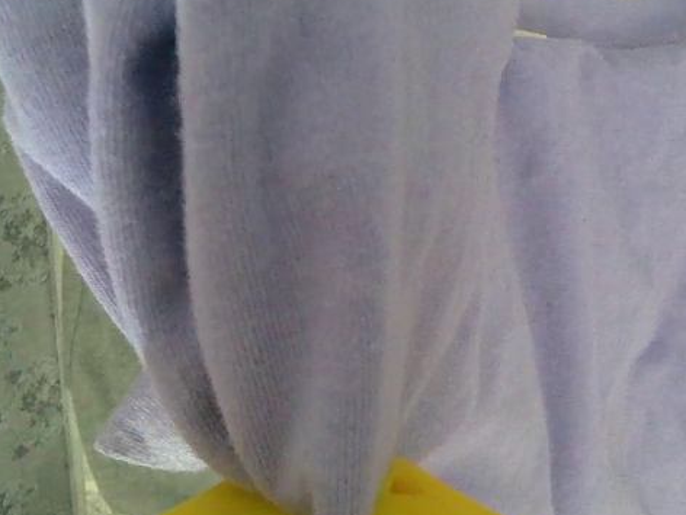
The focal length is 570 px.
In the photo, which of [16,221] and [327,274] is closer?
[327,274]

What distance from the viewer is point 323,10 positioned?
64mm

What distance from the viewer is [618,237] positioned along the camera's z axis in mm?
192

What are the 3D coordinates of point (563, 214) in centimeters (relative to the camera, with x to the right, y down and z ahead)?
(6.7, -1.3, 17.6)

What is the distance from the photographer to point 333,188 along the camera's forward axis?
0.064 meters

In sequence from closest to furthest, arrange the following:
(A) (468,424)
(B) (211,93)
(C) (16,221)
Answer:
1. (B) (211,93)
2. (A) (468,424)
3. (C) (16,221)

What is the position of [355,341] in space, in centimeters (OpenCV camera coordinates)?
(0.1, 1.0, 6.6)

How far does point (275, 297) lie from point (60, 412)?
39.9 centimetres

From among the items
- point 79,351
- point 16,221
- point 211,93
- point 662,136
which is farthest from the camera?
point 16,221

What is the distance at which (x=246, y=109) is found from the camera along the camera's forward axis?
60 mm

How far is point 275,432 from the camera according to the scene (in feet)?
0.219

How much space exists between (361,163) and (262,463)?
0.123 ft

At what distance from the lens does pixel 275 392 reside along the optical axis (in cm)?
6.6

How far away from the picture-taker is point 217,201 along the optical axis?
2.37 inches

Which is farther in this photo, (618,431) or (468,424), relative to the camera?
(618,431)

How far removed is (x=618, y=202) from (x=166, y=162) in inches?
6.65

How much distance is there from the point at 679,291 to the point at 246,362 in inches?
7.84

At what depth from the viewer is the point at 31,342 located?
14.52 inches

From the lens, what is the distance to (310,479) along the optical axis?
0.066 m

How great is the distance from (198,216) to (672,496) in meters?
0.238

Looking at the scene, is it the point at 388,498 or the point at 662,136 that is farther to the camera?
the point at 662,136

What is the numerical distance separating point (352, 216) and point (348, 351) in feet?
0.051

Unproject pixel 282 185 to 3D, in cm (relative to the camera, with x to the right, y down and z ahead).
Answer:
(-0.7, -0.8, 6.3)
